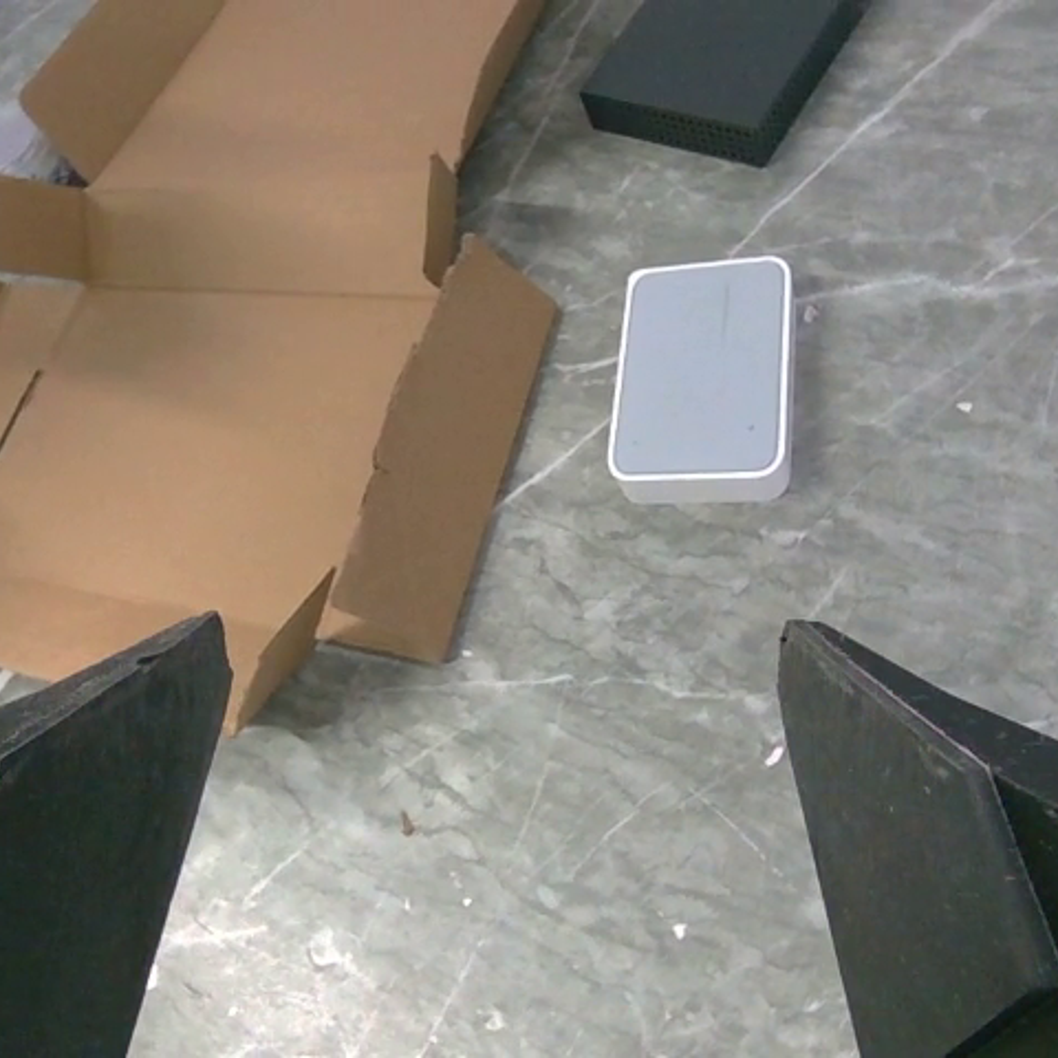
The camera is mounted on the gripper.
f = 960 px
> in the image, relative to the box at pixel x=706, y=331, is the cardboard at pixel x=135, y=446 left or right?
left
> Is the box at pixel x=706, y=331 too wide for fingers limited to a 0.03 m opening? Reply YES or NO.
YES
